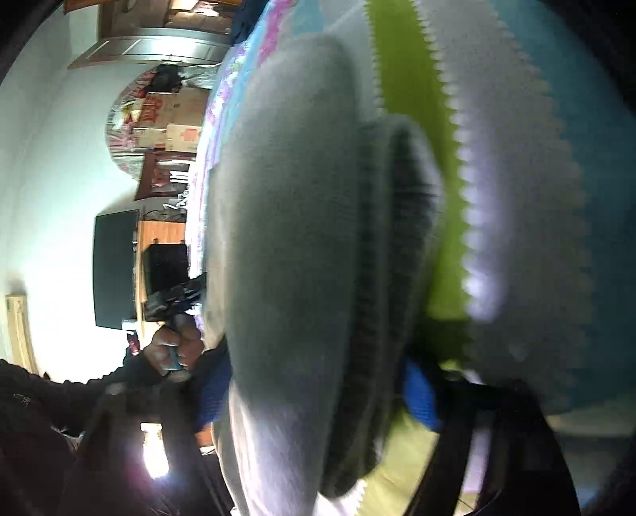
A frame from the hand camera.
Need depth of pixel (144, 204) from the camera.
1.578 m.
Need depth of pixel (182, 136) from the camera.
1.411 m.
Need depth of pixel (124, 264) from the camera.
1.340 m.
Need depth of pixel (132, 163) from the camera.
1.568 m.
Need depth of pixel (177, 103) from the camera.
1.269 m.
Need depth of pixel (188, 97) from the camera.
1.315 m.
